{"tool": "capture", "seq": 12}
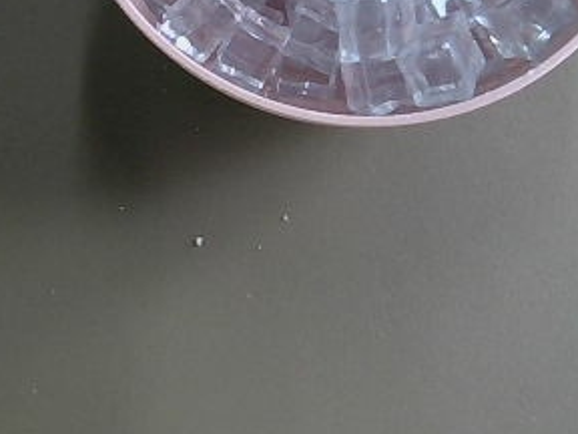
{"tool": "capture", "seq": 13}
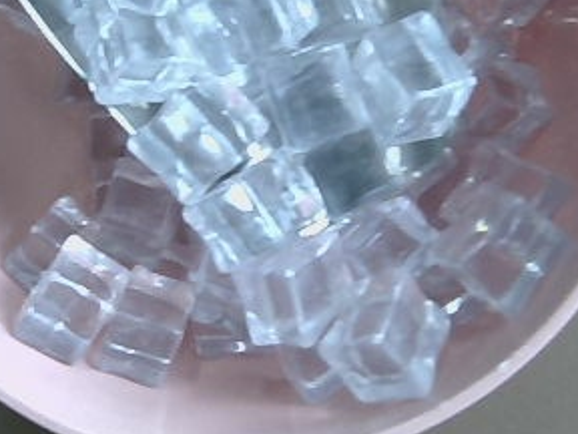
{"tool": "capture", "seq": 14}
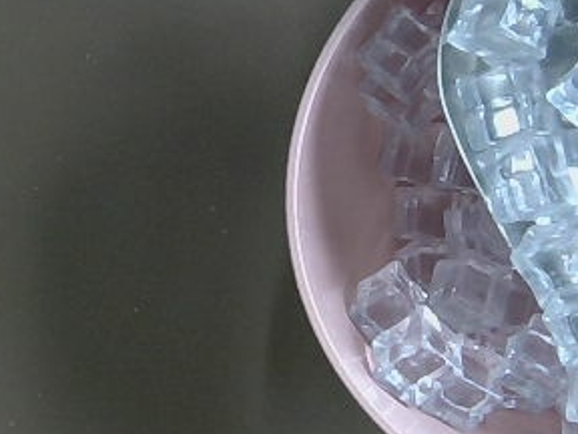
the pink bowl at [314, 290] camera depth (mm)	292
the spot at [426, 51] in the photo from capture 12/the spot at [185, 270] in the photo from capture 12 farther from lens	spot at [185, 270] in the photo from capture 12
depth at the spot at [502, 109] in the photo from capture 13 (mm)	264
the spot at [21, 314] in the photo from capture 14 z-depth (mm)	383
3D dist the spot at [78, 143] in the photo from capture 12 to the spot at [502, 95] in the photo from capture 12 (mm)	178
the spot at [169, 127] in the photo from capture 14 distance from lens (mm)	385
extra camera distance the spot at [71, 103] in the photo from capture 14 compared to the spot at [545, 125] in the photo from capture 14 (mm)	95
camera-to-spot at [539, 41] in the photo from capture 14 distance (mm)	291
